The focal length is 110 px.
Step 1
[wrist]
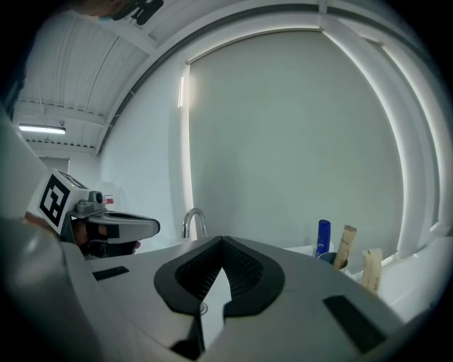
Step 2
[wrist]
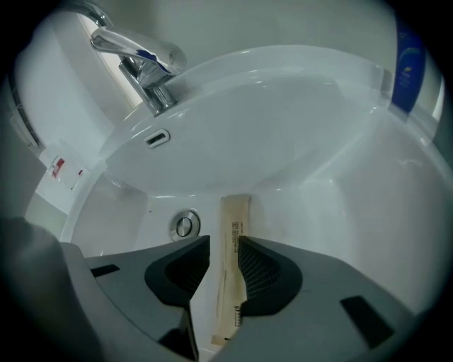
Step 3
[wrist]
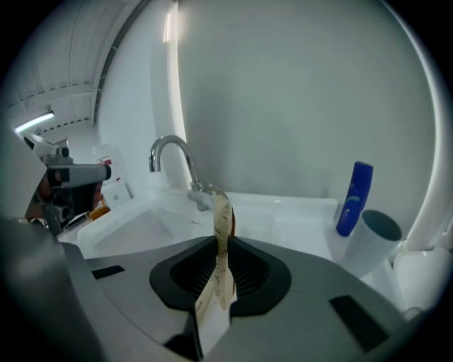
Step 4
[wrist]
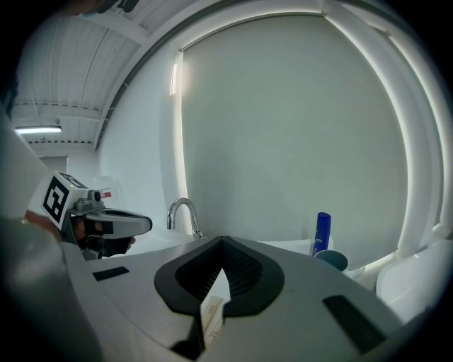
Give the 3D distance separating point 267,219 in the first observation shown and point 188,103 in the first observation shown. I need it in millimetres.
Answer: Roughly 1001 mm.
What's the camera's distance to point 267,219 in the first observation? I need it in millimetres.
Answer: Roughly 519 mm.
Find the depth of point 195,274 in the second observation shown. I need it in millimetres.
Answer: Roughly 77 mm.
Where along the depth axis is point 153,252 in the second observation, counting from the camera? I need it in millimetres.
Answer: Roughly 54 mm.
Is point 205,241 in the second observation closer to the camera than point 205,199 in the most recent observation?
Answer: Yes.
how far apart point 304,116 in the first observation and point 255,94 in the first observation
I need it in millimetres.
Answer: Roughly 323 mm.
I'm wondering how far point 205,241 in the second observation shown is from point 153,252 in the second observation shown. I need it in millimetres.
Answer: Roughly 50 mm.
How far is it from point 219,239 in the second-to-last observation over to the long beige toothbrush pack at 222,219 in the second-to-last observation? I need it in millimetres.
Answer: Roughly 22 mm.
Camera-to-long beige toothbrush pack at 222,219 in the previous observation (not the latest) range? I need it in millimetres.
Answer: Roughly 101 mm.
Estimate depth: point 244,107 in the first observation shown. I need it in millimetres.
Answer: Roughly 570 mm.
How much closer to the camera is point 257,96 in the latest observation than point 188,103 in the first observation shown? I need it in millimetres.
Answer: 259 mm.
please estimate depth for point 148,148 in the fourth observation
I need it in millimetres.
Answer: Roughly 571 mm.
